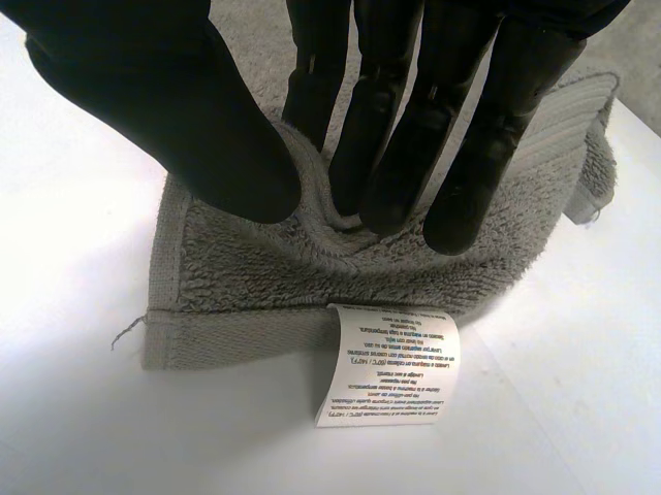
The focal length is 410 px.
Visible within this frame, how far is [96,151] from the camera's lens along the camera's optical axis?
28.7 centimetres

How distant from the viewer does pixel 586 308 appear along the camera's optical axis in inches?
13.49

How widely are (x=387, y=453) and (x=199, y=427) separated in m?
0.11

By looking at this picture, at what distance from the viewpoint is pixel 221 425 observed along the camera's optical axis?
0.22 m

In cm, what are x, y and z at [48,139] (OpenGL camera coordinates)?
(-19.9, 7.4, -28.7)

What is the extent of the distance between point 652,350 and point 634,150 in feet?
0.90

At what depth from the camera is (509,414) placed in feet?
0.90

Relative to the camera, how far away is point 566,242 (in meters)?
0.38

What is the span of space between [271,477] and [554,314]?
25.2cm

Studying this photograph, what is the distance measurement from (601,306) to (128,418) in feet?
1.22

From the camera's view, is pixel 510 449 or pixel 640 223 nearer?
pixel 510 449

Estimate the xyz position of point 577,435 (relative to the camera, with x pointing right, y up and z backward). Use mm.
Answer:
(174, -133, -279)

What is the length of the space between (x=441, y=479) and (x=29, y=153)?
342mm

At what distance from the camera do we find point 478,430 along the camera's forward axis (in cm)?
26.0

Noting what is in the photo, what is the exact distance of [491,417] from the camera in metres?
0.27

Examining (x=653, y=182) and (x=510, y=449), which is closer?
(x=510, y=449)

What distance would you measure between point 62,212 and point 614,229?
482 mm

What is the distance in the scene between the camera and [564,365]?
1.008 feet

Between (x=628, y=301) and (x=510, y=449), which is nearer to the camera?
(x=510, y=449)

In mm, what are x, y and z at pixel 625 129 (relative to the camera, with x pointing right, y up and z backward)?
(381, 147, -514)

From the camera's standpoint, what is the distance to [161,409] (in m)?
0.22
